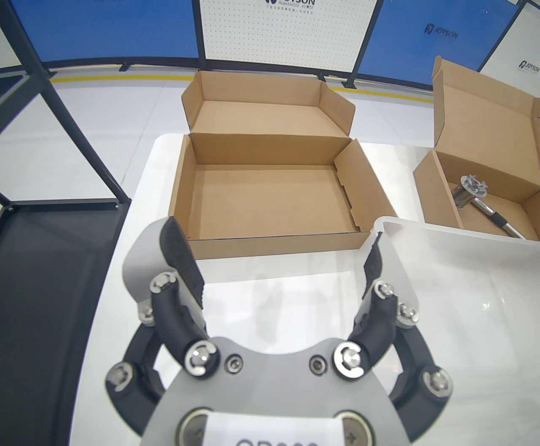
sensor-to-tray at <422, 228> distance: 269 millimeters.
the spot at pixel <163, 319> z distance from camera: 72 millimeters.
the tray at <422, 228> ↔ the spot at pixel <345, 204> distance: 143 millimeters.
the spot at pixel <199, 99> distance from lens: 448 millimeters.
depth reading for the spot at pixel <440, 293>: 312 millimeters.
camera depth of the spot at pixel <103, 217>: 531 millimeters.
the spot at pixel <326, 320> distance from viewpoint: 275 millimeters.
